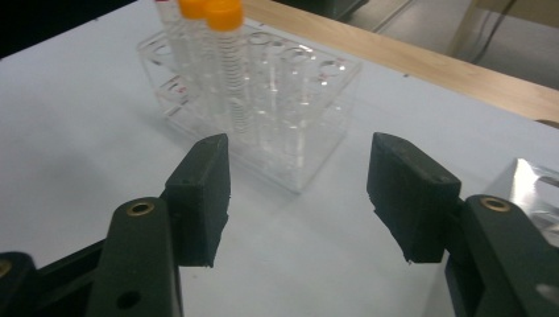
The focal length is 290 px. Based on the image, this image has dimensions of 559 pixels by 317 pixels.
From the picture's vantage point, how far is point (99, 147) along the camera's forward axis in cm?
25.3

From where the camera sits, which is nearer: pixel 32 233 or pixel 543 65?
pixel 32 233

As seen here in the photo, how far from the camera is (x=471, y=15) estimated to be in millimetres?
1234

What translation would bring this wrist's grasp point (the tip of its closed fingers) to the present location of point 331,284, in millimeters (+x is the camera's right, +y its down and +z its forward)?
(24, 73, 68)

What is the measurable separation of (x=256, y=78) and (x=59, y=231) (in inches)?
6.99

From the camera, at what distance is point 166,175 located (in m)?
0.235

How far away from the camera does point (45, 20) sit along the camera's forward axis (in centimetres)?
44.6

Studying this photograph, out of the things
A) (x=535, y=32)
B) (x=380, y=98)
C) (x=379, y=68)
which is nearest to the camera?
(x=380, y=98)

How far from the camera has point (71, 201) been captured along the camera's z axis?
0.219 metres

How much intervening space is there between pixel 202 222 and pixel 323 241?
0.457 ft

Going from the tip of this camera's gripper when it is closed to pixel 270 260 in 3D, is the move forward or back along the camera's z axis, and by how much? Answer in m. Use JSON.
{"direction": "forward", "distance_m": 0.078}

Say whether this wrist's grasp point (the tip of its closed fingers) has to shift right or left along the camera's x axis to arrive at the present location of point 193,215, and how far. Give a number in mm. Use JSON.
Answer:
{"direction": "left", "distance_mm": 31}

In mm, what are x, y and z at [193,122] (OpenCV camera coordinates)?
(-81, -34, 270)

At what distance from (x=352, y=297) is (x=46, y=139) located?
0.947 ft

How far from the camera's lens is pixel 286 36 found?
14.46 inches

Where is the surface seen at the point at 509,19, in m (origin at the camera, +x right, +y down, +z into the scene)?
(1.497, -0.903, 1.850)

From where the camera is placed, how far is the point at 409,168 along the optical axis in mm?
80

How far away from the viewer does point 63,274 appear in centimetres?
6.3

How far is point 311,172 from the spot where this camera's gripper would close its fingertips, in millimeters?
119

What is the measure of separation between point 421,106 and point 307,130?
0.168 m

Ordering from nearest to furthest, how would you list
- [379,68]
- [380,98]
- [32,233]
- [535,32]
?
1. [32,233]
2. [380,98]
3. [379,68]
4. [535,32]

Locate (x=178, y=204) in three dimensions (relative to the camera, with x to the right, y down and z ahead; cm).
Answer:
(-2.6, 1.2, 7.4)

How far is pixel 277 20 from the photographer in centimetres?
43.6

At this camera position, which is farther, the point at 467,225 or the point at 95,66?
the point at 95,66

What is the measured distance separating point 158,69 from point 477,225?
0.336 metres

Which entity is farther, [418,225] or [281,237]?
[281,237]

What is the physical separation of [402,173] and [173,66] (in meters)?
0.187
